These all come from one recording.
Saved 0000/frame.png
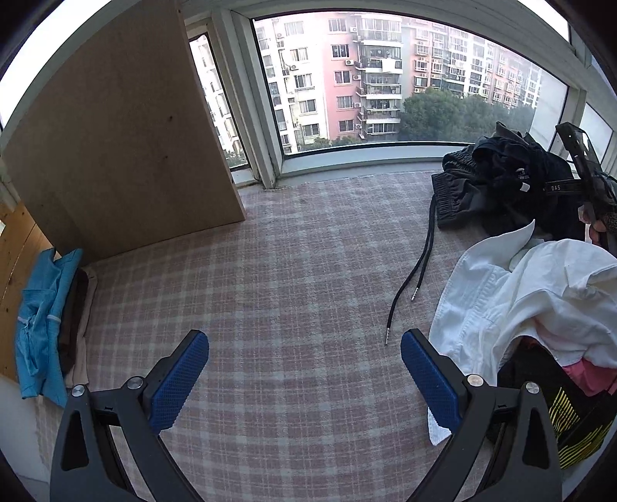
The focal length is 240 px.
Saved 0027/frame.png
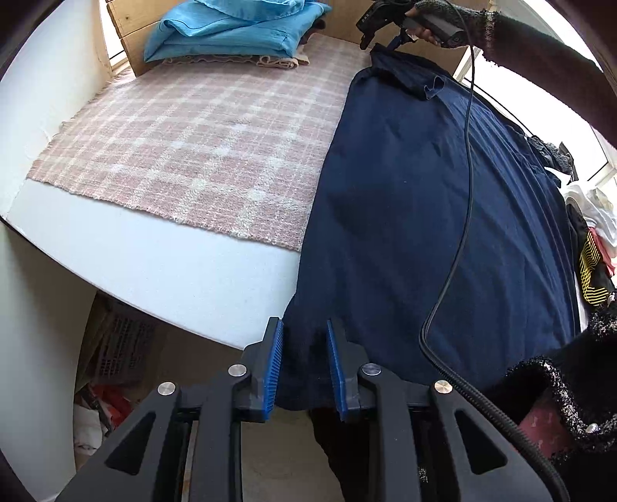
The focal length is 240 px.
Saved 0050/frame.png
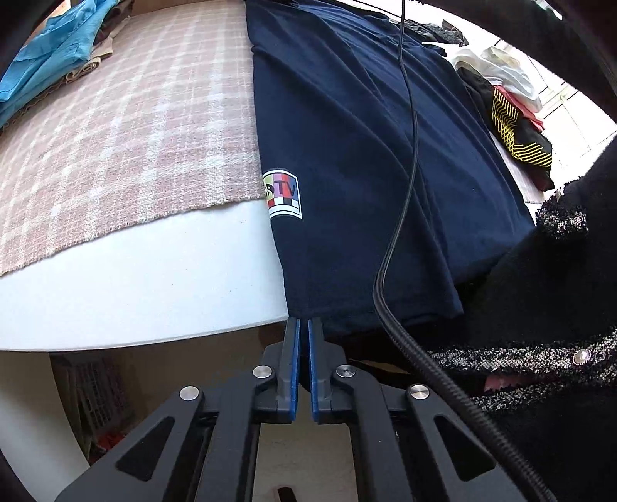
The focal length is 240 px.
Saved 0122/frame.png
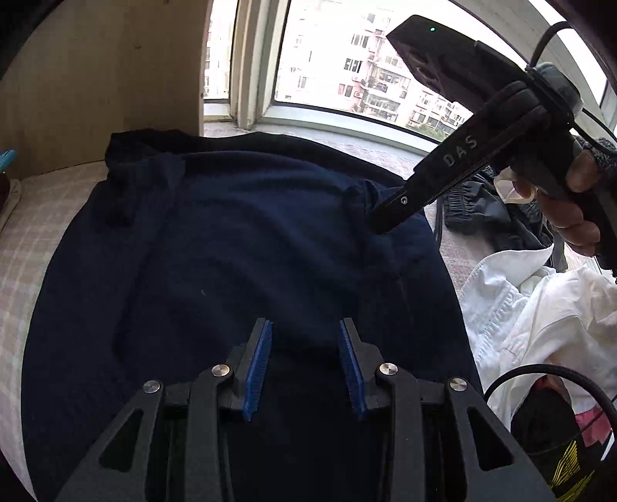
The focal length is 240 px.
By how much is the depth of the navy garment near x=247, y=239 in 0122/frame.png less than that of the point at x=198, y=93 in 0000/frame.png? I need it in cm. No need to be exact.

4 centimetres

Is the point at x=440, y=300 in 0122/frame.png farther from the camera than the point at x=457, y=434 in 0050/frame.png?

Yes

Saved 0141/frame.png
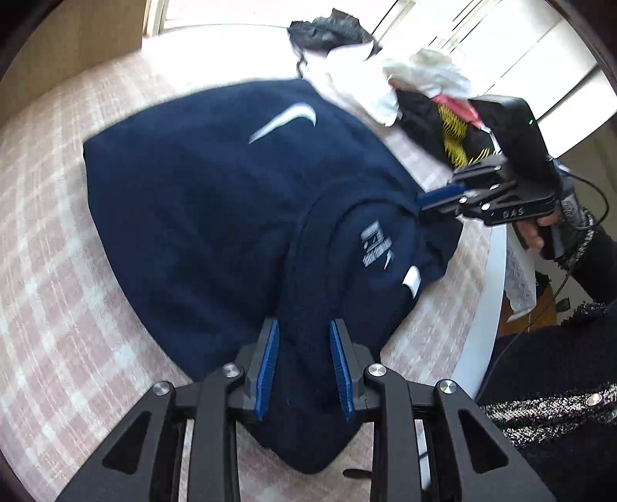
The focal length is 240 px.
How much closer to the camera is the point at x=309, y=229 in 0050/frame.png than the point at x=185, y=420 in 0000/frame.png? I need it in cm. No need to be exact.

8 centimetres

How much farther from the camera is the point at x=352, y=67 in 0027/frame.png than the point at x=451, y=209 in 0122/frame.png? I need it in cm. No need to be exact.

5 centimetres

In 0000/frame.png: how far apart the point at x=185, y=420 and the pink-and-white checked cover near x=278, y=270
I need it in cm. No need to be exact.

24 centimetres

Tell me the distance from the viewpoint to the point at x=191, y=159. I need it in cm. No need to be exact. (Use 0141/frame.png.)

15 centimetres

